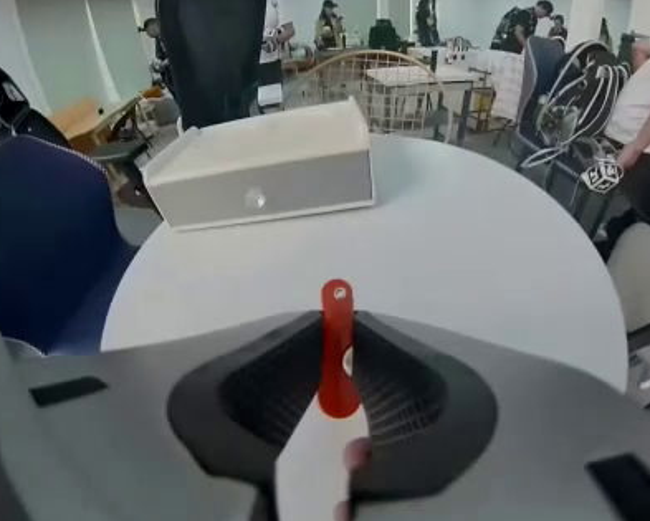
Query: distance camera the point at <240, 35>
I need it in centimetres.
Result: 50.6 centimetres.
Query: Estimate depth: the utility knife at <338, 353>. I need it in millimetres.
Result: 112 millimetres.
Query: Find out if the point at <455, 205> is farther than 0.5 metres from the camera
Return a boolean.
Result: False
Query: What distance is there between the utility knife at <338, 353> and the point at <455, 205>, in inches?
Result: 8.3 inches.
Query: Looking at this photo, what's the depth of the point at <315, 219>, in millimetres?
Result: 262 millimetres.
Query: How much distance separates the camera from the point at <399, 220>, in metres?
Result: 0.244 metres.
